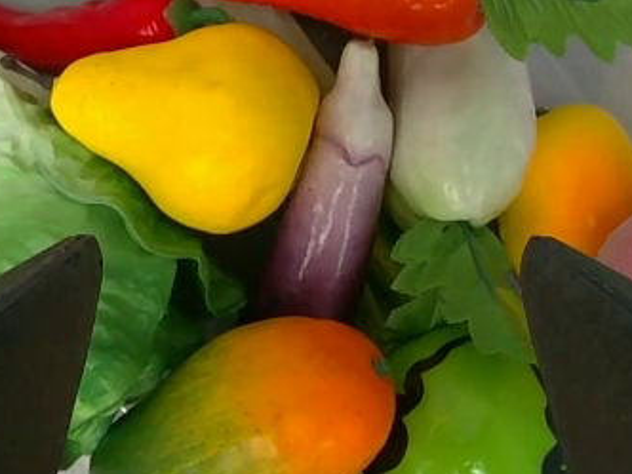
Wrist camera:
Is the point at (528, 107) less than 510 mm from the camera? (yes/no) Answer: yes
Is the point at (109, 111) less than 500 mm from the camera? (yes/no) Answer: yes
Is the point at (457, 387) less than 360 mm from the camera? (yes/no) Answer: yes
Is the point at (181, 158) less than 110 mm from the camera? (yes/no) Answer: no
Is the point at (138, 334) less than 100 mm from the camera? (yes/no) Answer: no
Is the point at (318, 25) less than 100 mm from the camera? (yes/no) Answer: no
